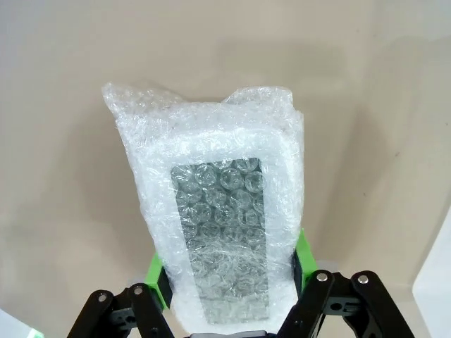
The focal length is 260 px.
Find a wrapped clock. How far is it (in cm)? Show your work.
Location: (215, 219)
Edges: (141, 208), (301, 208)
Span in the image = 301 - 141 = 160 px
Physical span ≈ 7.3 cm
Depth = focal length · physical span / span in the image = 260 · 7.3 / 160 = 11.9 cm
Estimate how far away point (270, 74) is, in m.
0.15
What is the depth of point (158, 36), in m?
0.14
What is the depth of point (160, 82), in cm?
14.9
